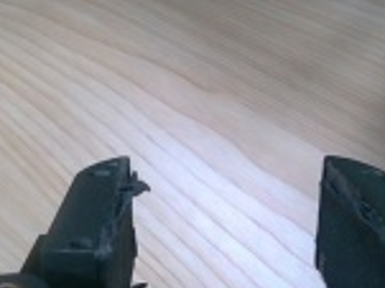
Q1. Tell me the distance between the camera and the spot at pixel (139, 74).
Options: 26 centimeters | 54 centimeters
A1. 26 centimeters

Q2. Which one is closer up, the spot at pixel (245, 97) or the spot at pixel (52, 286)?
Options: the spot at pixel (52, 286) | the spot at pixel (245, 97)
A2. the spot at pixel (52, 286)

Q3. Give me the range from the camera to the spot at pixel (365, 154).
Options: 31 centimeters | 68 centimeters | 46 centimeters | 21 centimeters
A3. 21 centimeters

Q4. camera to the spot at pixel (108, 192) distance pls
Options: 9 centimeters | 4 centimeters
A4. 9 centimeters

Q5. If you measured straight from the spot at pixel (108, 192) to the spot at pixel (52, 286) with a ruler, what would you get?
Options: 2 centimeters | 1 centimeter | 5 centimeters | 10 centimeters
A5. 2 centimeters

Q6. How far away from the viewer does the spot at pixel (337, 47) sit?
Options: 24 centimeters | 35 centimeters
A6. 24 centimeters

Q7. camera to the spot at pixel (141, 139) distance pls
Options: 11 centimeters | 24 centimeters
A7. 24 centimeters

